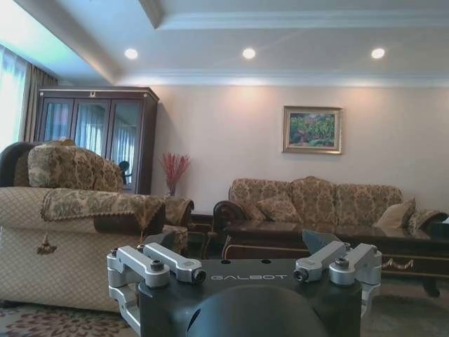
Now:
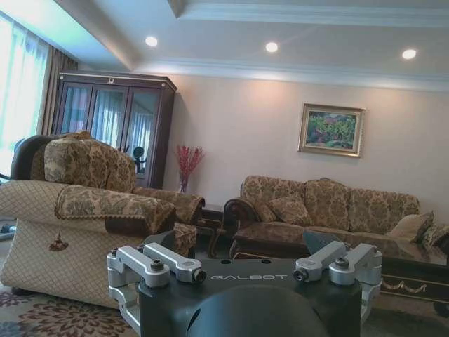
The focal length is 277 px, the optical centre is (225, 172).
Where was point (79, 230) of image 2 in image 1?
[67, 233]
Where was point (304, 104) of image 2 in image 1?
[284, 107]
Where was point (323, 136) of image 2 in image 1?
[305, 136]
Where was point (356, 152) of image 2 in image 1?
[338, 149]
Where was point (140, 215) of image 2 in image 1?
[129, 211]
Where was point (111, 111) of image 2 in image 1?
[93, 125]
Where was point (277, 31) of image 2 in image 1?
[253, 37]
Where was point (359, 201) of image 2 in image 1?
[345, 196]
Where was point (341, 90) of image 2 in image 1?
[318, 92]
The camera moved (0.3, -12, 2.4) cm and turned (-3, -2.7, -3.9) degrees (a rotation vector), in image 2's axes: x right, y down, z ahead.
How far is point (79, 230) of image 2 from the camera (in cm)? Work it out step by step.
Same point in image 1: (67, 233)
Lens distortion: small
Without the rotation = (67, 233) rotated by (3, 2.7, 3.9) degrees = (82, 207)
Disparity in y = 207 - 230 = -23 px
Pixels from centre = 207 - 172 = 35 px
Depth = (focal length * move down - pixels from centre * move ahead) / disparity = (277 * (-12) - 35 * 2.4) / (-23) = (-3324 - 84) / (-23) = -3408 / (-23) = 148.2 cm
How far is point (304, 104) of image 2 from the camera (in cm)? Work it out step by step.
Same point in image 1: (284, 107)
Lens distortion: small
Without the rotation = (284, 107) rotated by (3, 2.7, 3.9) degrees = (304, 95)
Disparity in y = 95 - 104 = -9 px, too small to triangulate
Estimated depth ≈ 353.6 cm
